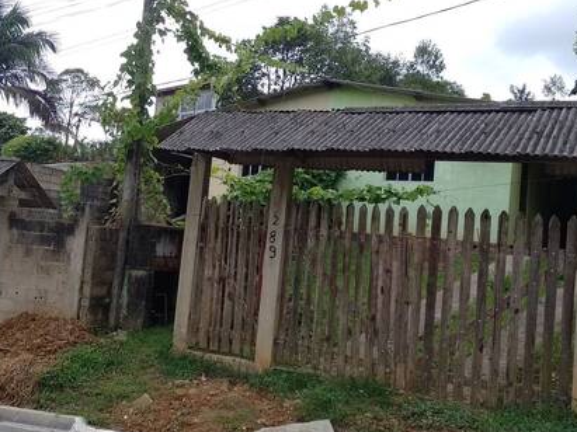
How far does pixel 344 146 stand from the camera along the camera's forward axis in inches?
287

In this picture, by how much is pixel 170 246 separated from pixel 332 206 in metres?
3.65

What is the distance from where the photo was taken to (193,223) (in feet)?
28.7

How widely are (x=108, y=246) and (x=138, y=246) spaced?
0.50 m

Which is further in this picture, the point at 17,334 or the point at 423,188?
the point at 423,188

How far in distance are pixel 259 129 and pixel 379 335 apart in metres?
2.72

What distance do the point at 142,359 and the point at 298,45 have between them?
23.2 m

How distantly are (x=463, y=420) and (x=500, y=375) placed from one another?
24.8 inches

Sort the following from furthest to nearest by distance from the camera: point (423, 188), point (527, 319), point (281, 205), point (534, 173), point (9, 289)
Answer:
point (534, 173)
point (423, 188)
point (9, 289)
point (281, 205)
point (527, 319)

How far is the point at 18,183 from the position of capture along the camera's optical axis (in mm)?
10266

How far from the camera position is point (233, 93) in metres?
11.9

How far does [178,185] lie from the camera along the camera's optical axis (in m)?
16.0

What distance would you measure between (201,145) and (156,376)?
108 inches

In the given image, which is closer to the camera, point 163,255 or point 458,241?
point 458,241

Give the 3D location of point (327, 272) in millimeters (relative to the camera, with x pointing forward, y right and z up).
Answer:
(7802, 423, -616)

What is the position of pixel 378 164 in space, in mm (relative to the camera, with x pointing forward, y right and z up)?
(8388, 1048, 604)

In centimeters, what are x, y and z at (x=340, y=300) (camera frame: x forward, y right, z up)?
(770, 55, -91)

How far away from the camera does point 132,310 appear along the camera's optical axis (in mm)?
9955

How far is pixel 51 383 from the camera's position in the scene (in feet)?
26.3

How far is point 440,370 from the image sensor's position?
7.10 m

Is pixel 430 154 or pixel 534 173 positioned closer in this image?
pixel 430 154

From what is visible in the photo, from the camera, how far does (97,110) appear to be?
10.1 metres

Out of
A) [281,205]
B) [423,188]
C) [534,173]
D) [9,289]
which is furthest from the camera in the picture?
[534,173]
